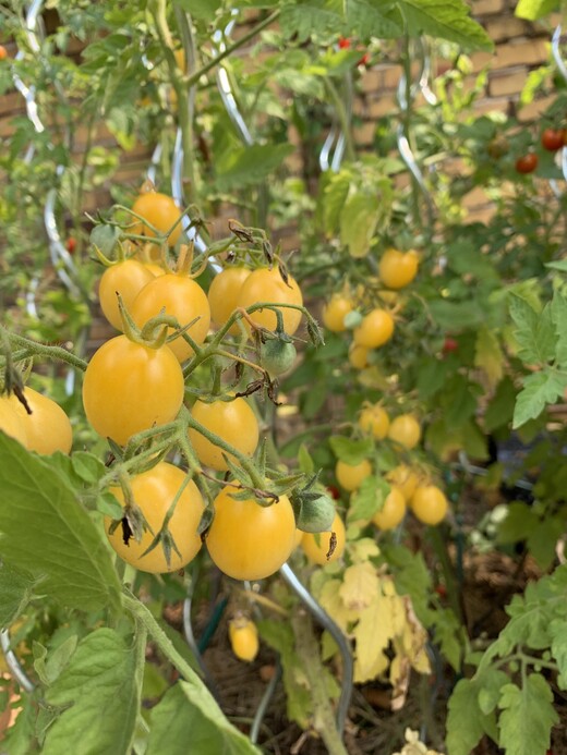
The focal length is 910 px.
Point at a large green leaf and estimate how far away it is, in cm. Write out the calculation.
Location: (97, 696)
Edges: (76, 752), (119, 634)
Apparent span = √((119 - 76)² + (752 - 634)²) = 126 px
Actual span ≈ 4.0 cm
Depth = focal length × actual span / apparent span = 910 × 4.0 / 126 = 28.9 cm
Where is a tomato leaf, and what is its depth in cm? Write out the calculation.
Location: (527, 716)
Edges: (520, 754), (533, 673)
Apparent span = √((533 - 520)² + (754 - 673)²) = 82 px
Actual span ≈ 3.7 cm
Depth = focal length × actual span / apparent span = 910 × 3.7 / 82 = 41.1 cm
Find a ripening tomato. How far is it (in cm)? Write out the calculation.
Location: (155, 513)
Edges: (151, 572), (171, 464)
Apparent span = √((171 - 151)² + (572 - 464)²) = 110 px
Actual span ≈ 3.6 cm
Depth = focal length × actual span / apparent span = 910 × 3.6 / 110 = 29.8 cm
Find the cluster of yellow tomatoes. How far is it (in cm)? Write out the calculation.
Location: (375, 414)
Edges: (382, 255), (401, 521)
Apparent span = √((401 - 382)² + (521 - 255)²) = 267 px
Actual span ≈ 16.5 cm
Depth = focal length × actual span / apparent span = 910 × 16.5 / 267 = 56.2 cm
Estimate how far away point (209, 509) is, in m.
0.30
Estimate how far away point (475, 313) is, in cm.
58.7
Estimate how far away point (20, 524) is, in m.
0.28
